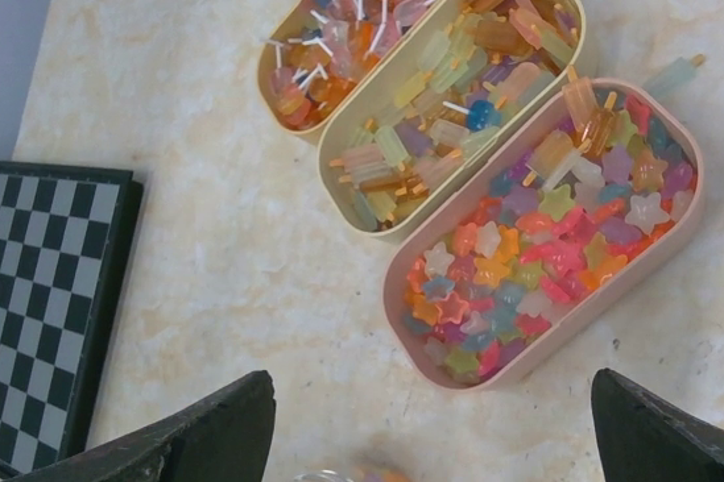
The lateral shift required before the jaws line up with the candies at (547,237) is 6.2 cm to the right.
